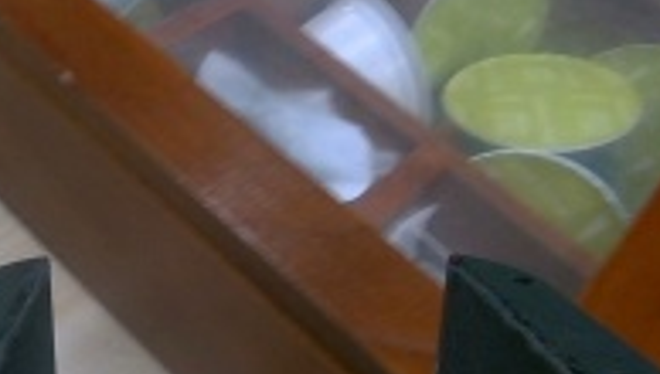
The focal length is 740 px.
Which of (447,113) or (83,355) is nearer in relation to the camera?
(83,355)

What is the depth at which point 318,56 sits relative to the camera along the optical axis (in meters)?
0.197

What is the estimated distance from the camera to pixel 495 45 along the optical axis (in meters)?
0.227

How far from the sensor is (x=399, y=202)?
0.173 m

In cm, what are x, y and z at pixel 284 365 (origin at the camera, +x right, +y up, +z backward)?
(-0.9, -3.6, -15.0)

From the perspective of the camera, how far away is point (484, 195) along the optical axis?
0.605 feet

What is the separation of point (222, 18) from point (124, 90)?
0.160 ft

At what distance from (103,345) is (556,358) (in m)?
0.124

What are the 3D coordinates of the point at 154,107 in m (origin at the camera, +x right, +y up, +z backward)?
(-0.037, 0.017, -0.153)

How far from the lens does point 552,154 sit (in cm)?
20.3

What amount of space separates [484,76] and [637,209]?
0.170 feet

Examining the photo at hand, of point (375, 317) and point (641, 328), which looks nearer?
point (375, 317)

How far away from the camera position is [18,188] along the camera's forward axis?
0.586 feet

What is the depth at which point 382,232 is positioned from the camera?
0.542 ft

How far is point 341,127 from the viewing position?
0.181 meters

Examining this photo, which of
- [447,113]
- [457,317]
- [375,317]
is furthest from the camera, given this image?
[447,113]

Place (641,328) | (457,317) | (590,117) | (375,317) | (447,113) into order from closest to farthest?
(457,317) < (375,317) < (641,328) < (447,113) < (590,117)

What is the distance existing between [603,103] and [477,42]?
3.8cm

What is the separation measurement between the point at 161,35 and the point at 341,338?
0.089 m

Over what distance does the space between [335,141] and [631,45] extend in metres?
0.118

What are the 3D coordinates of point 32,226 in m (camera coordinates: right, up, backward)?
(-0.077, -0.010, -0.183)

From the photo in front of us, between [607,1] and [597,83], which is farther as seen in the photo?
[607,1]

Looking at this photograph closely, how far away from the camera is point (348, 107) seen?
18.7cm
